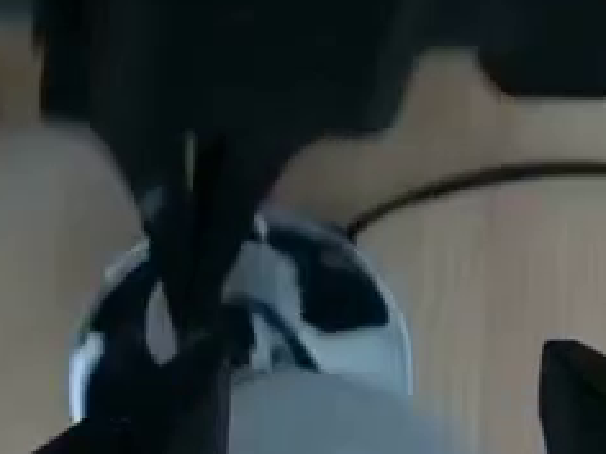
In terms of distance to the camera, which is greater: point (x=155, y=106) or point (x=16, y=191)? point (x=16, y=191)
From this vantage point, how far off is point (x=50, y=321)? Answer in cm. 24.3 cm
Guess how far point (x=291, y=247) is from the lens. Answer in cm. 23.7 cm
Is point (x=406, y=185) farther from the camera than point (x=535, y=47), or is it the other way around? point (x=406, y=185)
What's the 3D distance point (x=535, y=47) to point (x=155, y=106)? Answer in cm. 8.7 cm
Point (x=57, y=139) — depth? Answer in cm. 24.1 cm
What's the distance between point (x=16, y=191) and point (x=291, y=247)? Answer in cm. 8.1 cm
